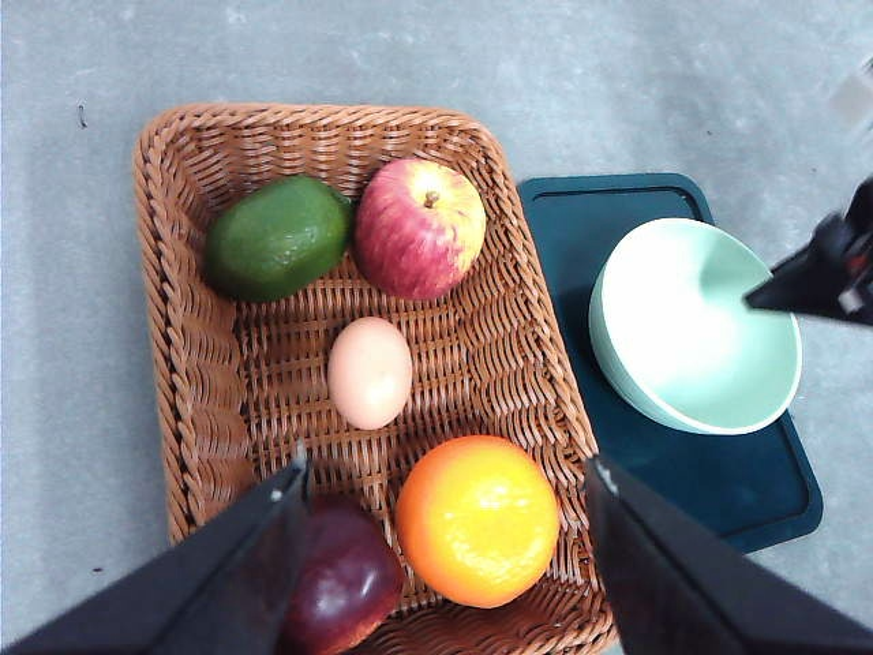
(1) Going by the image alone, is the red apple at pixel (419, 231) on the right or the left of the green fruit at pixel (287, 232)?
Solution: right
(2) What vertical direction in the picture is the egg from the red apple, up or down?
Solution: down
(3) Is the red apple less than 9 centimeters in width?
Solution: yep
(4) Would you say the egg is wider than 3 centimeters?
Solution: yep
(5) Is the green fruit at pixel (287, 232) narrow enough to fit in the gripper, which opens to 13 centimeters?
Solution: yep
